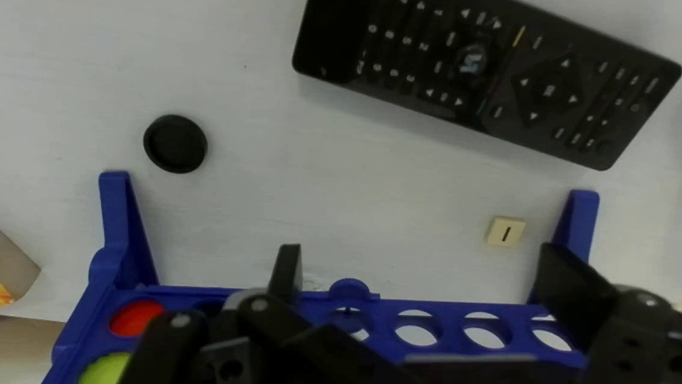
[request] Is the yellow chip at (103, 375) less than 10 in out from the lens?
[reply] yes
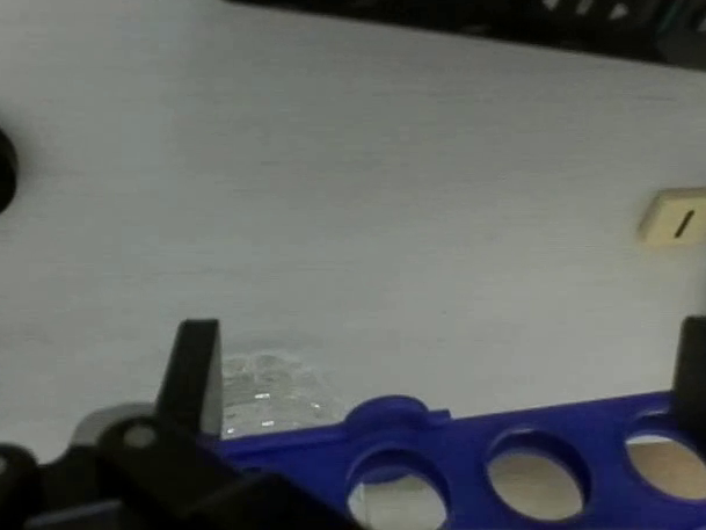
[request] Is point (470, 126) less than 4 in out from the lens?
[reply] no
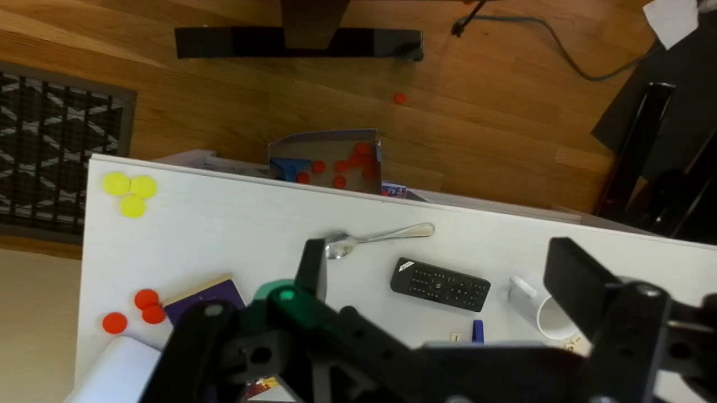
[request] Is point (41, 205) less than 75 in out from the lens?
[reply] yes
